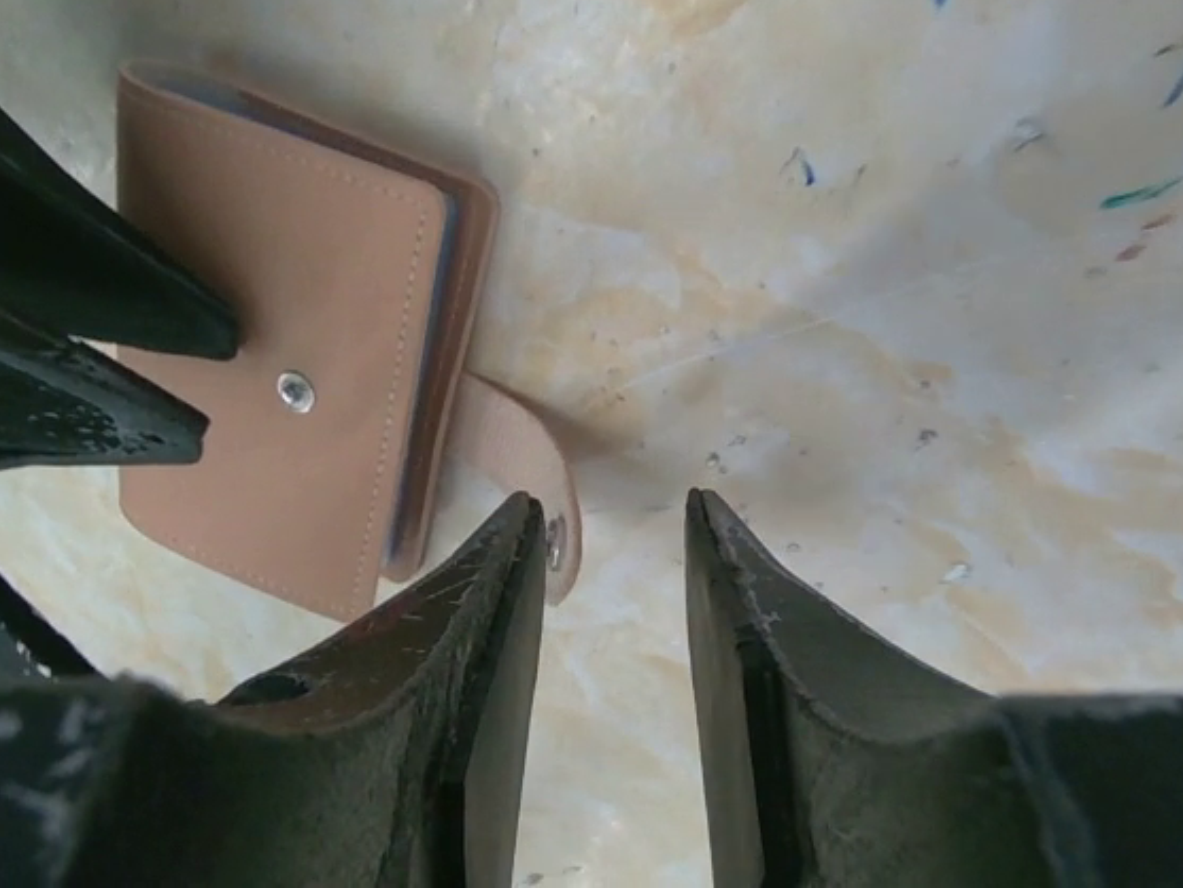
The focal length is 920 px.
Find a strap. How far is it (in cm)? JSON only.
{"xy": [502, 440], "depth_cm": 19.6}
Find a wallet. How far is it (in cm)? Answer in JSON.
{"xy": [315, 224], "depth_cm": 17.1}
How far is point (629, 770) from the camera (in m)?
0.232
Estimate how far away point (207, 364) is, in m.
0.190
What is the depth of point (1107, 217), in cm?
14.5
